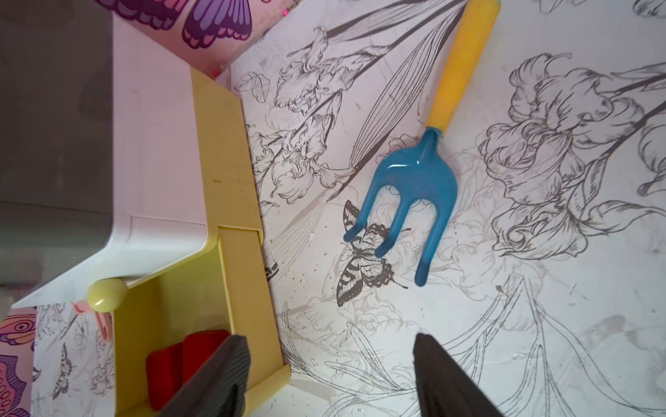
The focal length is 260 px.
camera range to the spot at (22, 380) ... 22.3 inches
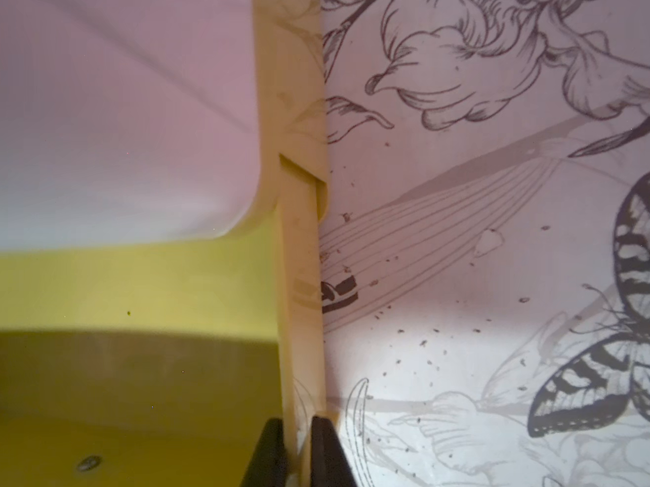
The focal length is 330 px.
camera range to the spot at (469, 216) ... 5.1 inches
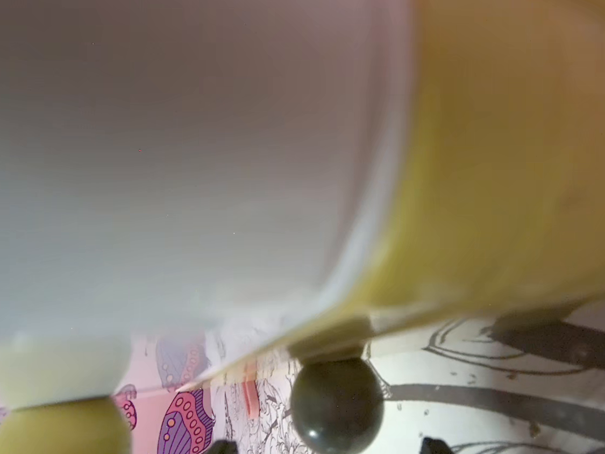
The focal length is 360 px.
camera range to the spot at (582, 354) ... 3.0 inches
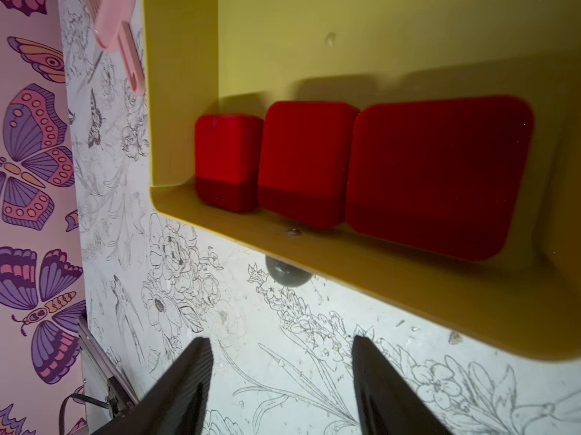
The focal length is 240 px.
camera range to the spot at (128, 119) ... 11.8 inches
